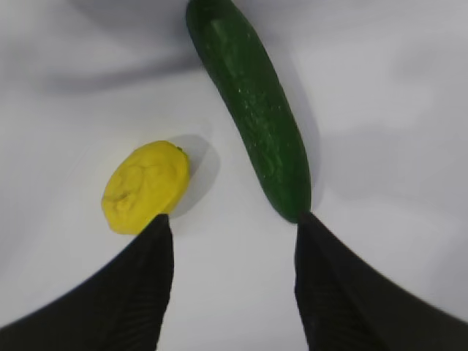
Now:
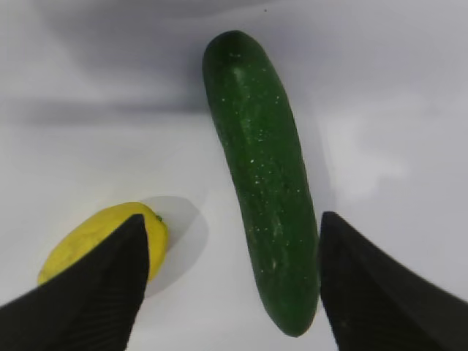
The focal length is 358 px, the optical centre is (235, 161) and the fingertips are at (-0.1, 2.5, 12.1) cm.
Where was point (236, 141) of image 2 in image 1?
[225, 78]
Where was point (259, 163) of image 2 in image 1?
[245, 90]
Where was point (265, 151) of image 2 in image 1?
[248, 80]
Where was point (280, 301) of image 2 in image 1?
[280, 193]
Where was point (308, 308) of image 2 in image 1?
[303, 196]
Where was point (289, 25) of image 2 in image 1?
out of view
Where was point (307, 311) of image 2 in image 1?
[302, 198]
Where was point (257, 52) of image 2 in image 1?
[224, 1]
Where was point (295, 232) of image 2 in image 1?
[282, 139]
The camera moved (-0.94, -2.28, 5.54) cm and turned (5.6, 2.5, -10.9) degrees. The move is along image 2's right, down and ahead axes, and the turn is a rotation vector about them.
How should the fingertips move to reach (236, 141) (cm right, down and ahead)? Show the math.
Match in image 1: (225, 78)
Lens distortion: small
Corrected for the turn = (225, 78) rotated by (-5.6, -2.5, 10.9) degrees = (222, 112)
Parallax in y = 112 - 141 = -29 px
Pixels from centre = 112 - 161 = -49 px
Depth = (focal length * move down - pixels from centre * move ahead) / parallax = (358 * (-2.28) - (-49) * 5.54) / (-29) = (-816.24 - (-271.46)) / (-29) = -544.78 / (-29) = 18.8 cm
Right of the camera = (x - centre x) * depth / focal length = (236 - 235) * 18.8 / 358 = 0.1 cm
Down from the camera = (y - centre y) * depth / focal length = (141 - 161) * 18.8 / 358 = -1.1 cm
From the fingertips = (right, down, depth) - fingertips = (0.1, -1.1, 18.8) - (-0.1, 2.5, 12.1) = (0.2, -3.6, 6.7) cm
Between the fingers? no
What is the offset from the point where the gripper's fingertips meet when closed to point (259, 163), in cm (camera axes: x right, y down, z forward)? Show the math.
Match in image 1: (245, 90)
Lens distortion: small
Corrected for the turn = (245, 90) rotated by (-5.6, -2.5, 10.9) degrees = (239, 127)
Parallax in y = 127 - 163 = -36 px
Pixels from centre = 127 - 161 = -34 px
Depth = (focal length * move down - pixels from centre * move ahead) / parallax = (358 * (-2.28) - (-34) * 5.54) / (-36) = (-816.24 - (-188.36)) / (-36) = -627.88 / (-36) = 17.4 cm
Right of the camera = (x - centre x) * depth / focal length = (259 - 235) * 17.4 / 358 = 1.2 cm
Down from the camera = (y - centre y) * depth / focal length = (163 - 161) * 17.4 / 358 = 0.1 cm
From the fingertips = (right, down, depth) - fingertips = (1.2, 0.1, 17.4) - (-0.1, 2.5, 12.1) = (1.3, -2.4, 5.3) cm
Between the fingers? no
